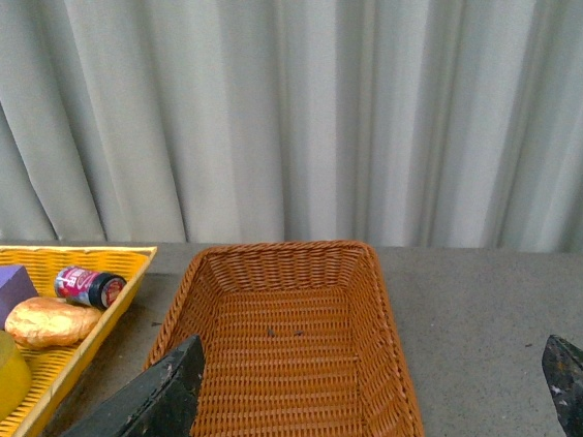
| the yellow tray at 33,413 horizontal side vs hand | left |
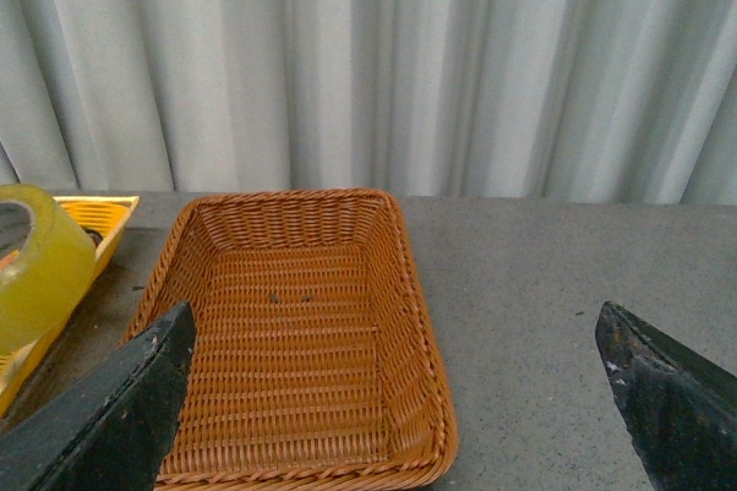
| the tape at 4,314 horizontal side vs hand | left |
